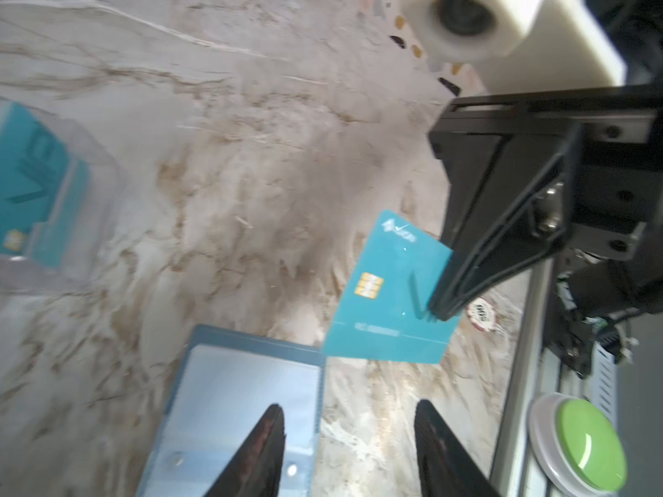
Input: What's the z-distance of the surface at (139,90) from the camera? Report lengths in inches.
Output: Approximately 11.7 inches
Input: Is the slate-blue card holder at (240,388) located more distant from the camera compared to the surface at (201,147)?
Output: No
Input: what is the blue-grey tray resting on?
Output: the blue-grey tray is resting on a marble-patterned surface.
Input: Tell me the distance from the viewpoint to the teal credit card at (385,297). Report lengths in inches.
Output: Approximately 4.3 inches
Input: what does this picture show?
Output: a black robot gripper is holding a teal card above a marbled surface, with a blue-grey tray close by.
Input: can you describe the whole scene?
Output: a robot arm with a black gripper reaches in from the right, holding a teal card with a gold chip over a marbled surface. a blue-grey tray sits near the bottom, and a clear container with something teal in it is on the left. at the lower right there's a round green button with a white rim, and two dark gripper fingers poke in at the bottom edge.
